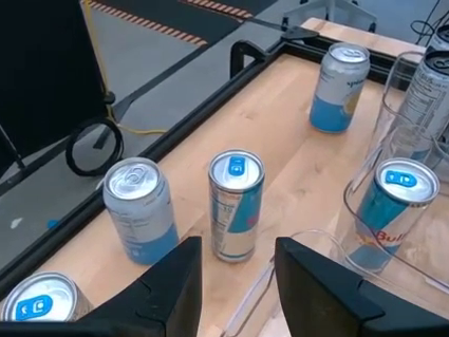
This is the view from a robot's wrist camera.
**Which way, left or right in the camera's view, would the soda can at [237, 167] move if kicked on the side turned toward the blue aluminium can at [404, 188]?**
left

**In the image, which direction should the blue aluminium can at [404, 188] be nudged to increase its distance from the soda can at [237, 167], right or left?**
right

